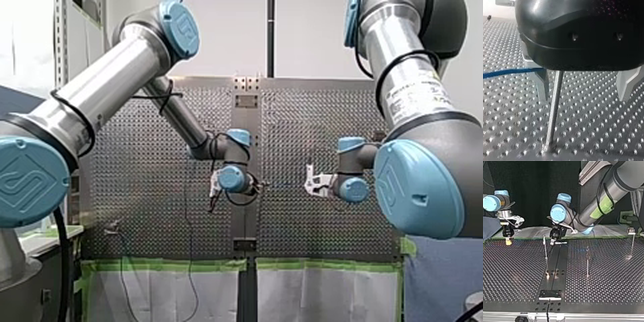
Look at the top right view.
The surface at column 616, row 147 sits 26.0 cm from the camera.
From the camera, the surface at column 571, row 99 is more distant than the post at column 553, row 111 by 12.7 cm.
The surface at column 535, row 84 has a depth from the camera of 37.3 cm.
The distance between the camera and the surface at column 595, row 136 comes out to 27.3 cm.
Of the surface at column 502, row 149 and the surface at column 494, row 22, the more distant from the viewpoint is the surface at column 494, row 22.
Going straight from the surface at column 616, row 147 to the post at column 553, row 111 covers 10.4 cm.
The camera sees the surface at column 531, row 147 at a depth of 24.2 cm.
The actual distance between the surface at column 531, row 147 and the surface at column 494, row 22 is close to 56.8 cm.
